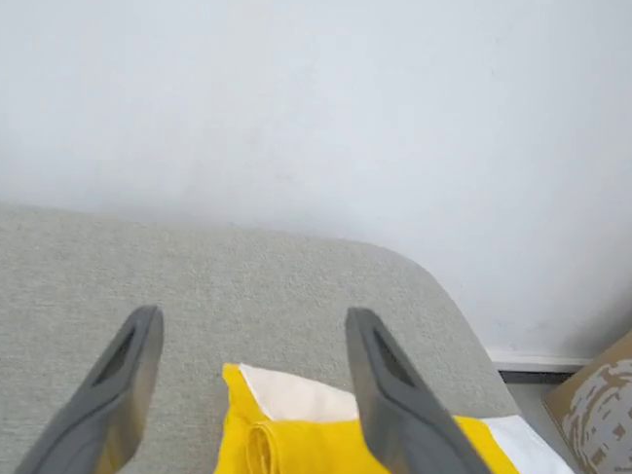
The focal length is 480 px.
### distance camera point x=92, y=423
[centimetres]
roughly 7.1 centimetres

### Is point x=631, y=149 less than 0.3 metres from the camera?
no

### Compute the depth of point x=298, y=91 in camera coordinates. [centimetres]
roughly 43.5 centimetres

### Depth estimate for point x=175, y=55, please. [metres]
roughly 0.386 metres

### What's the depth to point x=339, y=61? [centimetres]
roughly 42.6 centimetres

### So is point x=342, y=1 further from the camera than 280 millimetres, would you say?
yes

